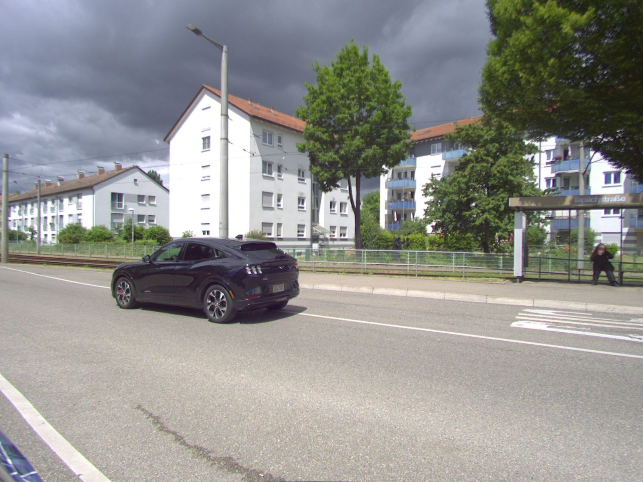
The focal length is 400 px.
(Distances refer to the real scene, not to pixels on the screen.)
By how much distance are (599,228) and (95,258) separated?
45201 mm

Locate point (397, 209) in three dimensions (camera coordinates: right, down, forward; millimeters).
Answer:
(9729, -3950, 51556)

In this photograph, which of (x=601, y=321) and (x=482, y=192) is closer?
(x=601, y=321)

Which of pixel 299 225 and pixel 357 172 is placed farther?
pixel 299 225

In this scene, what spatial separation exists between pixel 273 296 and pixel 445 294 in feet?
17.3

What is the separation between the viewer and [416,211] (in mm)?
51764

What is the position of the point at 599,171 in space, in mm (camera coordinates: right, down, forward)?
(25544, -6249, 37339)

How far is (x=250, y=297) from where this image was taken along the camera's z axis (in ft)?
23.9

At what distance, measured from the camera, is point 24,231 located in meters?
70.5

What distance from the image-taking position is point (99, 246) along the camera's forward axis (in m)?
38.4

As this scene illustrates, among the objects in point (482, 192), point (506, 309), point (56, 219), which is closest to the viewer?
point (506, 309)

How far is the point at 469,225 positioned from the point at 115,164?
51859 mm

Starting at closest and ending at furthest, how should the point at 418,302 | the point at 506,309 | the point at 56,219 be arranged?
the point at 506,309 < the point at 418,302 < the point at 56,219

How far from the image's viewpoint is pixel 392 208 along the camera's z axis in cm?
5203

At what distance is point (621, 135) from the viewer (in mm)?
11381

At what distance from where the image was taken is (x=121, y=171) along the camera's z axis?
5795cm

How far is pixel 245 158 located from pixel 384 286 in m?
25.8

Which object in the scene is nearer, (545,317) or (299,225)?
(545,317)

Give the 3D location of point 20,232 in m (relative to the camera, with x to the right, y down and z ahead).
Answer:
(-48.62, -1.32, 63.89)

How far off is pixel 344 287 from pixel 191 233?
28.8 m

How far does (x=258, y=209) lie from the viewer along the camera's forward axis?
35.2 m

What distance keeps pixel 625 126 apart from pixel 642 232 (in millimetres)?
32192

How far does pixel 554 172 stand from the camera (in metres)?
40.1
